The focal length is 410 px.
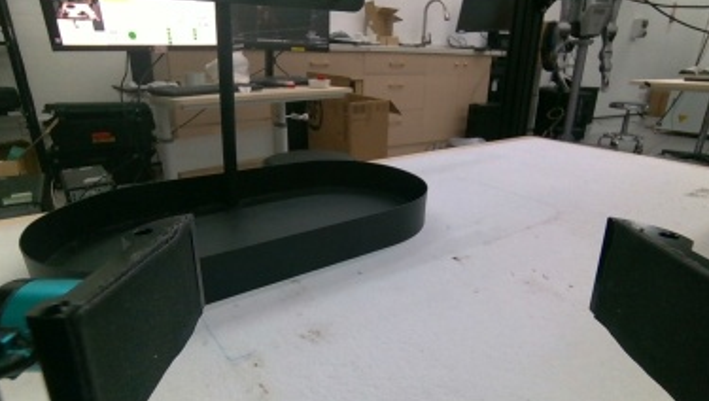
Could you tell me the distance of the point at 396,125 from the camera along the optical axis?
309.7cm

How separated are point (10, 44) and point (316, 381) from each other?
2.906 meters

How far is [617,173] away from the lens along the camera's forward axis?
1.710 feet

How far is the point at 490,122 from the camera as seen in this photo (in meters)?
3.130

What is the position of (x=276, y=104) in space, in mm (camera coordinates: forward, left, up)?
(2077, 390, 480)

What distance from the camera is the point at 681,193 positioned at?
44.7 centimetres

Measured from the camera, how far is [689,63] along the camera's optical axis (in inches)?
140.30

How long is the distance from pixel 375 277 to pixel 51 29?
159.4 centimetres

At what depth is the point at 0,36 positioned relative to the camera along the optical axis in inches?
90.96

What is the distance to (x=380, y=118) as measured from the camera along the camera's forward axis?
7.906 feet

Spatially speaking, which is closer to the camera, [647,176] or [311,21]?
[647,176]

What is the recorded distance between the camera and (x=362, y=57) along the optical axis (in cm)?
278.9

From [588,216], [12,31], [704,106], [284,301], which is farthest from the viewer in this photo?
[704,106]

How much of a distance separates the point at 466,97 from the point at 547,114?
77.2 centimetres

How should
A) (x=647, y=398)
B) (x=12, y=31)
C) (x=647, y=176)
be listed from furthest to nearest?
1. (x=12, y=31)
2. (x=647, y=176)
3. (x=647, y=398)

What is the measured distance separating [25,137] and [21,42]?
54.8 cm

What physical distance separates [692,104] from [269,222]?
4177 millimetres

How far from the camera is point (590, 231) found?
343 millimetres

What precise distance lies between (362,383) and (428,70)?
3153 millimetres

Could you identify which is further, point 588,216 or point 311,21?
point 311,21

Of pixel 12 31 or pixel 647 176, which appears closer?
pixel 647 176

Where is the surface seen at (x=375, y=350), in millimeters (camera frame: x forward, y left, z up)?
(200, -10, -74)

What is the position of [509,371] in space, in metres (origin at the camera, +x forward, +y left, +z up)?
(0.187, -0.072, -0.079)
